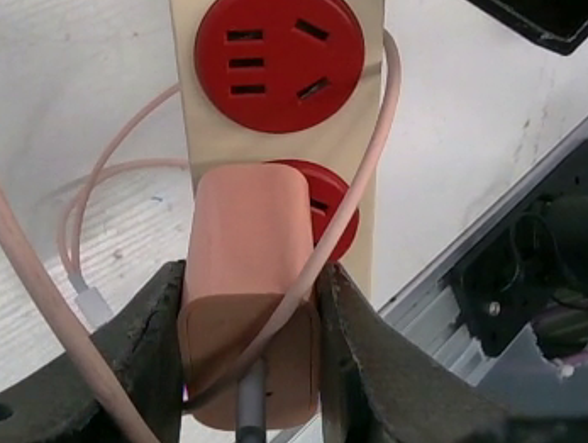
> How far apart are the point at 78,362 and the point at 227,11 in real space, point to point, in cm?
around 7.7 cm
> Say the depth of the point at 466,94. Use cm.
around 43.8 cm
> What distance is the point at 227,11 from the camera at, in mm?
around 130 mm
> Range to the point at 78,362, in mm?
around 83 mm
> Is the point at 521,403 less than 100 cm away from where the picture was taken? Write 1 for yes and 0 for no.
1
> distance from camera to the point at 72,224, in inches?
around 11.3 in
